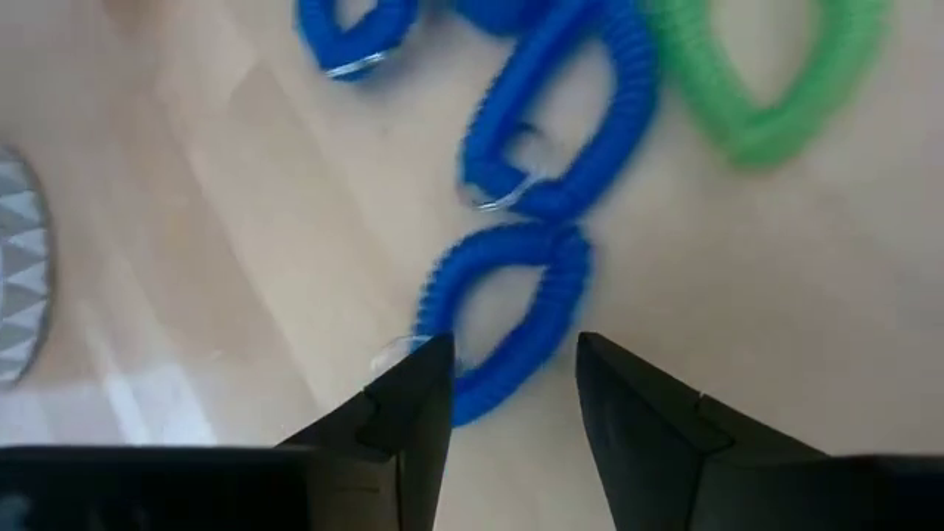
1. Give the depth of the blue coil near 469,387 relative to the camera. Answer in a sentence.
The camera depth at the blue coil near 469,387 is 0.118 m.
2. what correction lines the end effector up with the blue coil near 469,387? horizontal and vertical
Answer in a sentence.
Depth aside, aligning with the blue coil near 469,387 needs a move of 0.012 m left and 0.012 m down.
